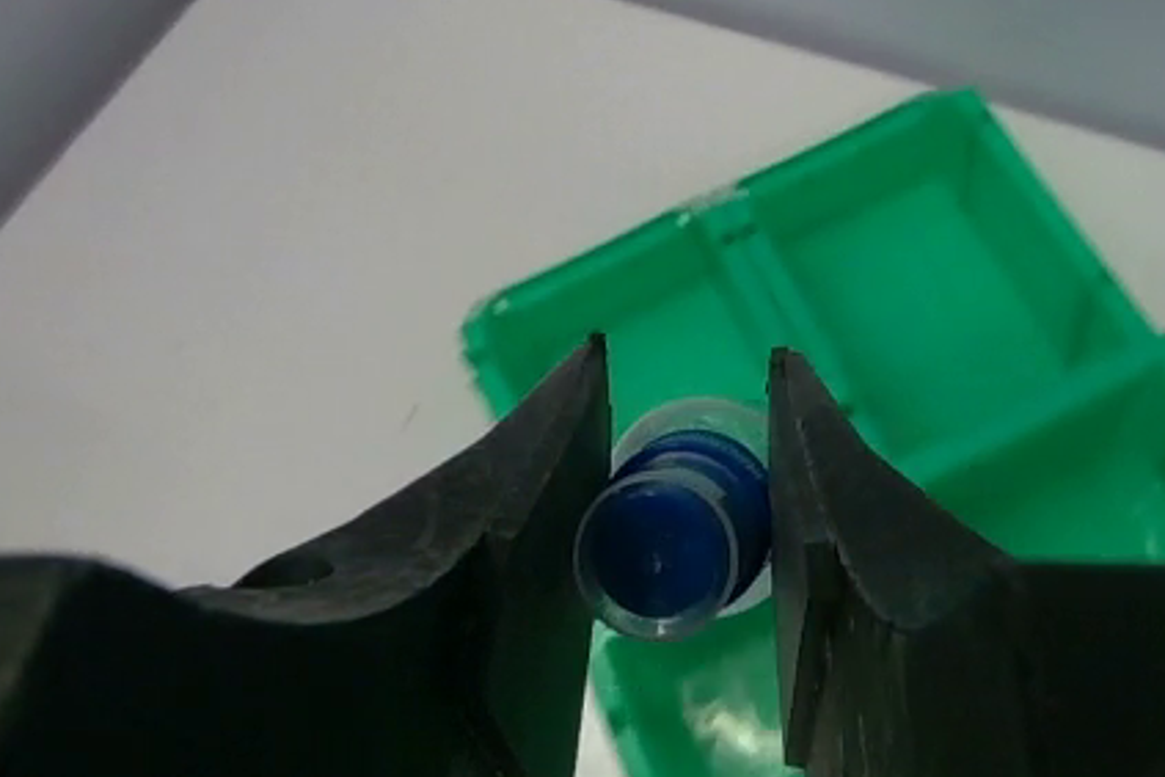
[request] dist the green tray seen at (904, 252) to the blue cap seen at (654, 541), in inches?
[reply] ~16.2 in
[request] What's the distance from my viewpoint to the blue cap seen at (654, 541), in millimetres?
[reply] ~118 mm
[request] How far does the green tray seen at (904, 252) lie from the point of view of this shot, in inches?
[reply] ~20.4 in
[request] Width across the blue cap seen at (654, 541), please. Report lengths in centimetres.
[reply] ~1.8 cm
